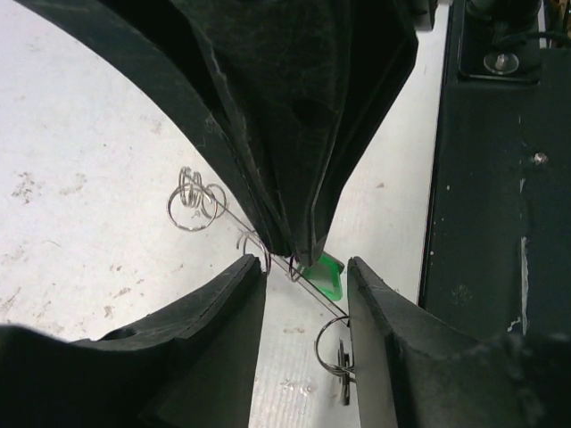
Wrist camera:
### Would you say the surface at (257, 389) sits under 0.1 m away from the camera? Reply YES or NO.
NO

### Depth ordering question: the surface at (223, 368) in front of the surface at (563, 294) relative to the camera? Reply YES or NO.
YES

### Tell which is farther away: the surface at (347, 339) or the surface at (13, 201).
The surface at (13, 201)

### Need depth of the surface at (86, 303) from the camera.
0.295 m

### What is the distance between the camera and the surface at (309, 396)?
0.236 m

### Estimate how far the surface at (347, 339) lies from the surface at (309, 396) in the physical scene.
0.042 m

### Tell me the distance between the surface at (86, 303) and the surface at (563, 294).
0.334 m

